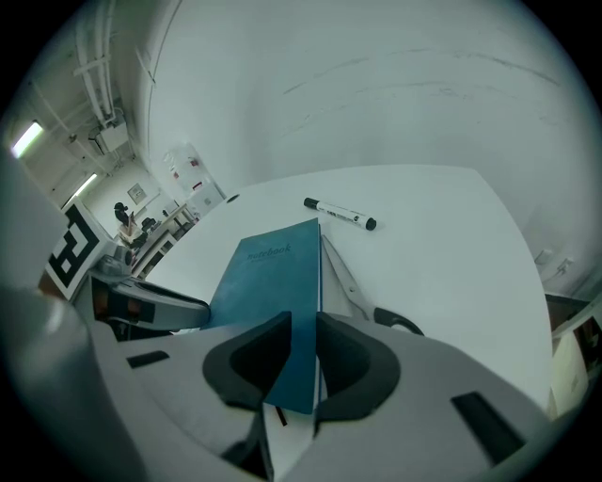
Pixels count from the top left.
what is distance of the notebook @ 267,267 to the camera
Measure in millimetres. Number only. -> 168
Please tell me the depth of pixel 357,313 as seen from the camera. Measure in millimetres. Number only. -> 108
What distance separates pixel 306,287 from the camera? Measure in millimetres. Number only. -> 137
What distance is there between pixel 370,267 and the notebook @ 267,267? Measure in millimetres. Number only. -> 116
